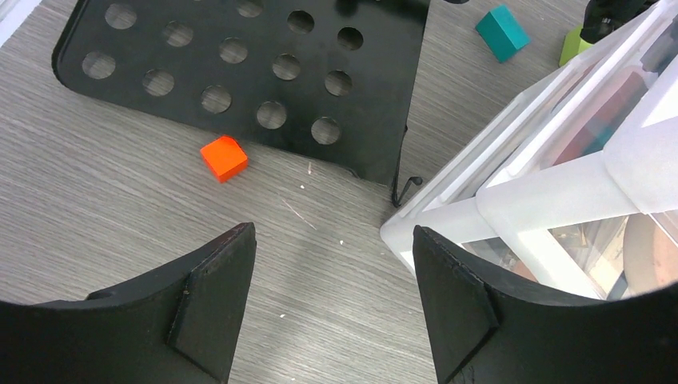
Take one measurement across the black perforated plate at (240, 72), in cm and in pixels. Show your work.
True size ~ 26.8 cm
Edge pixels: (53, 53), (410, 102)
Size in pixels = sqrt((410 - 53)**2 + (102 - 53)**2) = 360 px
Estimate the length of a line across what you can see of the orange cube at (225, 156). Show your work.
True size ~ 2.7 cm
Edge pixels: (209, 168), (240, 147)
Size in pixels = sqrt((240 - 209)**2 + (168 - 147)**2) = 37 px
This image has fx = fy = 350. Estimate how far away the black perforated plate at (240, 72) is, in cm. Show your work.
Distance = focal length * true size / size in pixels = 350 * 26.8 / 360 = 26.1 cm
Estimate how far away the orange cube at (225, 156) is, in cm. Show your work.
Distance = focal length * true size / size in pixels = 350 * 2.7 / 37 = 25.5 cm
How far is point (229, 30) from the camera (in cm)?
27.3
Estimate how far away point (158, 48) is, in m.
0.26
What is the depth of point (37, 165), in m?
0.24
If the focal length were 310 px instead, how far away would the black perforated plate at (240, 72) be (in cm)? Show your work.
Distance = focal length * true size / size in pixels = 310 * 26.8 / 360 = 23.1 cm
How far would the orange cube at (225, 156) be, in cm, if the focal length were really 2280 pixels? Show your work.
Distance = focal length * true size / size in pixels = 2280 * 2.7 / 37 = 166.4 cm
